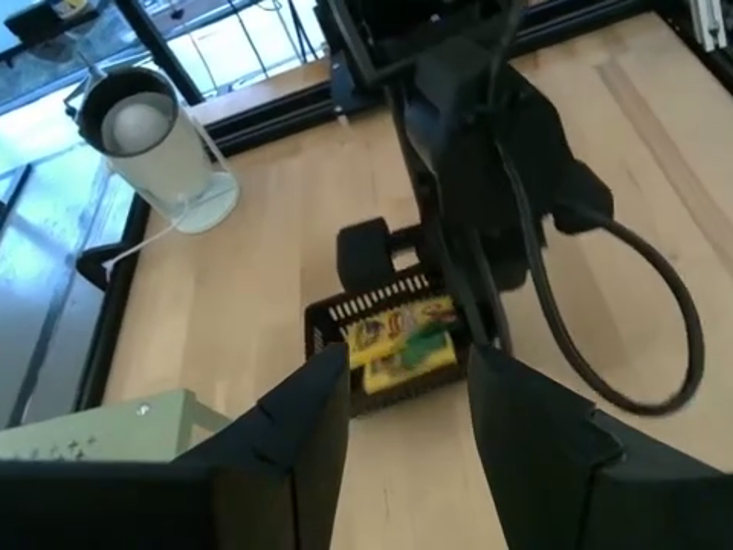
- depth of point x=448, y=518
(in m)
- 0.364 m
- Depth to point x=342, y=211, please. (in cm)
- 59.0 cm
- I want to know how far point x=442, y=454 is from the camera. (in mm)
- 392 mm
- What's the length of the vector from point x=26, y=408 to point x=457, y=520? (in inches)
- 77.0 in
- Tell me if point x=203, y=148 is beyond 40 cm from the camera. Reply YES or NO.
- YES
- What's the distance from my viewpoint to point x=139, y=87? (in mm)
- 559 mm
